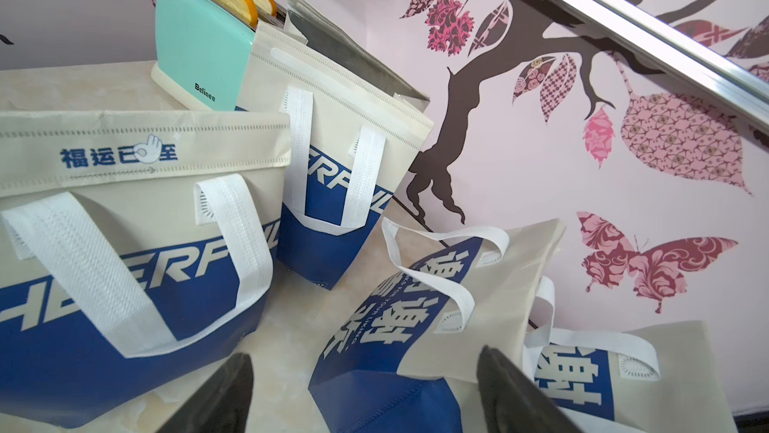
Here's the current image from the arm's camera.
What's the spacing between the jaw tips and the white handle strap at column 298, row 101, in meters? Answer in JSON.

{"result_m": 0.254}

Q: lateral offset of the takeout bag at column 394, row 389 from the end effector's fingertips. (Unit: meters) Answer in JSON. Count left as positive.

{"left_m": -0.023}

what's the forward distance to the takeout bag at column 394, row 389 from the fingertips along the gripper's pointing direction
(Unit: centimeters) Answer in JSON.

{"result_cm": 9.2}

